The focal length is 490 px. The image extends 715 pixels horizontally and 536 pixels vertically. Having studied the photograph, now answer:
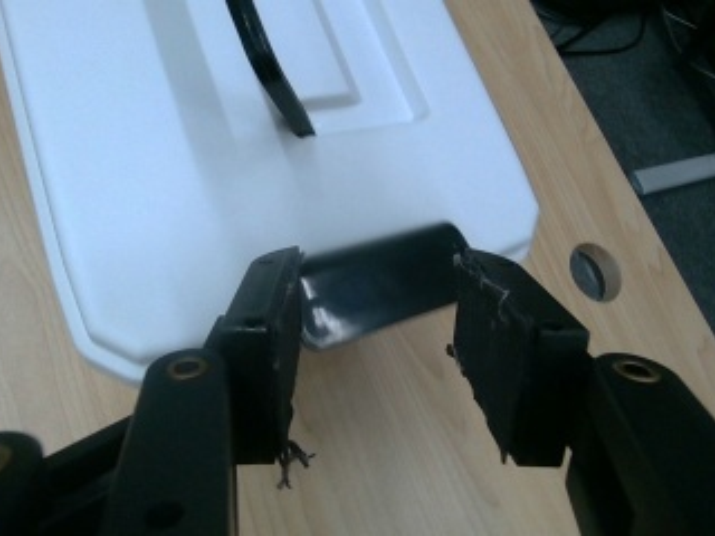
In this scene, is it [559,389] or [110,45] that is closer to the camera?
[559,389]

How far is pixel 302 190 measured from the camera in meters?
0.165

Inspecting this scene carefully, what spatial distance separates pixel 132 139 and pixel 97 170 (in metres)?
0.017

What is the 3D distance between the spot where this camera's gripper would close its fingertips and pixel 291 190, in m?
0.066

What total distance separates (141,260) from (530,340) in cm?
10.0

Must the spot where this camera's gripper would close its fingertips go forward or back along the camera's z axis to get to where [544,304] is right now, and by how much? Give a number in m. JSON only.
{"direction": "back", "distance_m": 0.032}

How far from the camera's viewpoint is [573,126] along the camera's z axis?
436mm

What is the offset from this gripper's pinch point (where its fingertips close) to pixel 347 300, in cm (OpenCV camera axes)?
(-0.6, 0.2, 1.6)

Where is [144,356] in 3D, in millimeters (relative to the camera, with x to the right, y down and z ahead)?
(-53, 22, 117)

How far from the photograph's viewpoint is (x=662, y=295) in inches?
16.06

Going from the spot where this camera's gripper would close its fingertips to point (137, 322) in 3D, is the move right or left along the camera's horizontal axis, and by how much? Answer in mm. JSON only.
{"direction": "left", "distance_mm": 58}

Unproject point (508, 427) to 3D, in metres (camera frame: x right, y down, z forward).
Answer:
(0.025, 0.027, 0.082)

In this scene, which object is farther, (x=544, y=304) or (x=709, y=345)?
(x=709, y=345)

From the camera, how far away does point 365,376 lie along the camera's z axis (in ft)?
0.995

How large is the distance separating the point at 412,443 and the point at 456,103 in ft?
0.660

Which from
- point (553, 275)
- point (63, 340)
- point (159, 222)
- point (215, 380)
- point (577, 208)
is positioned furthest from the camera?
point (577, 208)

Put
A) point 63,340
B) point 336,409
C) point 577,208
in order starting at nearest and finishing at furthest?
point 63,340 < point 336,409 < point 577,208

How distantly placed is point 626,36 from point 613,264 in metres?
1.429

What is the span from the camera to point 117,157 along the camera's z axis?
13.8 cm

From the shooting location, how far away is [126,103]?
0.485 feet

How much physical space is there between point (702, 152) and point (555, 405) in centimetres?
170.9

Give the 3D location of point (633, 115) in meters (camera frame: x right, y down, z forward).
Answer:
(0.774, -0.432, 1.401)

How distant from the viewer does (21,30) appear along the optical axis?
0.140 meters

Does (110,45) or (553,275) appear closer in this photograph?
(110,45)

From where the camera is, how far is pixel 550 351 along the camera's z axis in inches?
2.93

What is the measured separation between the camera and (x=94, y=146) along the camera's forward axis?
0.135m

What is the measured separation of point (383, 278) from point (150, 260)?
65mm
